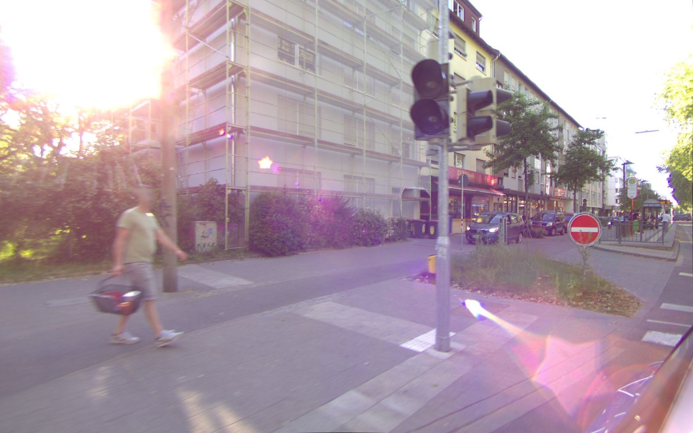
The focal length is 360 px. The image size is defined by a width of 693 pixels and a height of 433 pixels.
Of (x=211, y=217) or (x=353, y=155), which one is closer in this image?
(x=211, y=217)

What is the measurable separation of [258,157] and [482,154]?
21491 millimetres

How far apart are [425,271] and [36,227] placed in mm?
9491

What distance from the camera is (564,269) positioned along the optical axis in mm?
7832

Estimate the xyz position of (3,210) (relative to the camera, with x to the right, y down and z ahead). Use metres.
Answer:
(-7.87, -0.03, 8.33)

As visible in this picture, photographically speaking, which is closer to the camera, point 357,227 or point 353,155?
point 357,227

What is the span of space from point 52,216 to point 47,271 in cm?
131

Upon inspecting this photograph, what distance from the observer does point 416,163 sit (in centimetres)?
2011

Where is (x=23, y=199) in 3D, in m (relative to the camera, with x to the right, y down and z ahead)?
(-7.17, -0.28, 8.06)

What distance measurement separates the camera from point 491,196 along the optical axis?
3038 cm

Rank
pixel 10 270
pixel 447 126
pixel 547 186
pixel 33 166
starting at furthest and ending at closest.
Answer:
pixel 547 186, pixel 33 166, pixel 10 270, pixel 447 126

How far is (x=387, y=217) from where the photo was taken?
17958 millimetres

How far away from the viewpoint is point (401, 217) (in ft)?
60.4

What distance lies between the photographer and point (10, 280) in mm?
7452

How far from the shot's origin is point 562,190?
42.3m

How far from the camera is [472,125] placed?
3.84 meters

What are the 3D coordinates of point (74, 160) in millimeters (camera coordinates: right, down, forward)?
(-6978, -1317, 9366)

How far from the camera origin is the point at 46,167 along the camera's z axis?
32.0ft

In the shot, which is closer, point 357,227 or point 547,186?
point 357,227

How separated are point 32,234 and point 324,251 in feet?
27.1

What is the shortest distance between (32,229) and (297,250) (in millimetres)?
7218

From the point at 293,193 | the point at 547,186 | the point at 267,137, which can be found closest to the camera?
the point at 267,137

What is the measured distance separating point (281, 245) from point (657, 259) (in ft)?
40.3
